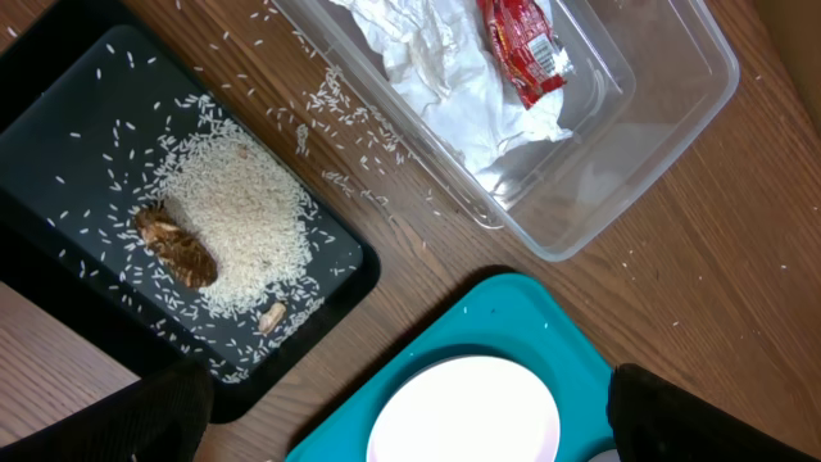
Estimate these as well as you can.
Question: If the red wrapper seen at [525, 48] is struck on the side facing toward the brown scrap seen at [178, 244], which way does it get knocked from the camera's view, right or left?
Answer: right

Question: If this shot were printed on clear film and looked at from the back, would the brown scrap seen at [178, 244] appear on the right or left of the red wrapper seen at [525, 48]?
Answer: right

